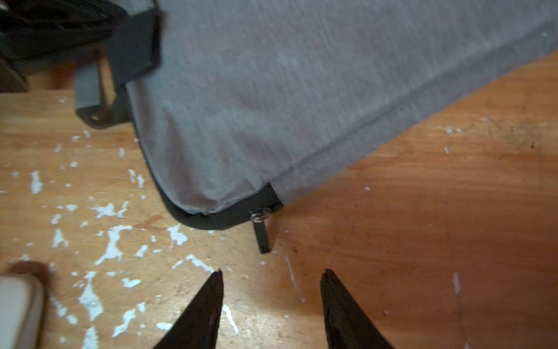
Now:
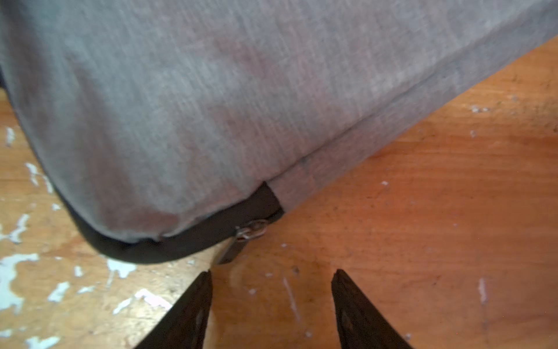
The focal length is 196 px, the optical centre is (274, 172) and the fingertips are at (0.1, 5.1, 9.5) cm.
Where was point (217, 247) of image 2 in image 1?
[239, 227]
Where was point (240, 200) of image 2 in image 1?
[253, 193]
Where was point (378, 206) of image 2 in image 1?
[361, 206]
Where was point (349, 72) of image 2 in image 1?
[323, 112]
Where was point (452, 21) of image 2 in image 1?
[400, 74]
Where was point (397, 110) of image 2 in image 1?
[364, 135]
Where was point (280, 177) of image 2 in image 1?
[278, 180]
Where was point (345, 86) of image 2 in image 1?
[321, 120]
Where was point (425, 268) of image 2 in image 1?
[401, 259]
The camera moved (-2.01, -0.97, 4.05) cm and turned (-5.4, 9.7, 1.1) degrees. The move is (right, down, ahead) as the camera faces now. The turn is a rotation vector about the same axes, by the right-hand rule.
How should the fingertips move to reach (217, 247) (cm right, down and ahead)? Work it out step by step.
In image 1: (239, 227)
Lens distortion: small
Without the rotation = (239, 227) rotated by (5.4, -9.7, -1.1) degrees = (205, 210)
Parallax in y = 210 - 247 = -37 px
Pixels from centre = 210 - 172 = 38 px
Depth = (focal length · move down - pixels from centre · move ahead) / parallax = (196 · (-0.97) - 38 · 4.05) / (-37) = (-190.12 - 153.9) / (-37) = -344.02 / (-37) = 9.3 cm
Right of the camera ≈ -2.7 cm
Down from the camera ≈ 3.3 cm
Offset = (right, down, depth) - fingertips = (-2.7, 3.3, 9.3) - (0.1, 5.1, 9.5) = (-2.8, -1.8, -0.2) cm
Is that point where the fingertips would close? maybe
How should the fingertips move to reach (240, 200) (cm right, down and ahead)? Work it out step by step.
In image 1: (253, 193)
Lens distortion: small
Without the rotation = (253, 193) rotated by (5.4, -9.7, -1.1) degrees = (219, 176)
Parallax in y = 176 - 200 = -24 px
Pixels from centre = 176 - 172 = 4 px
Depth = (focal length · move down - pixels from centre · move ahead) / parallax = (196 · (-0.97) - 4 · 4.05) / (-24) = (-190.12 - 16.2) / (-24) = -206.32 / (-24) = 8.6 cm
Right of the camera = (x - centre x) · depth / focal length = (240 - 274) · 8.6 / 196 = -1.5 cm
Down from the camera = (y - centre y) · depth / focal length = (200 - 172) · 8.6 / 196 = 1.2 cm
Offset = (right, down, depth) - fingertips = (-1.5, 1.2, 8.6) - (0.1, 5.1, 9.5) = (-1.6, -3.9, -0.9) cm
Is that point where the fingertips would close? no
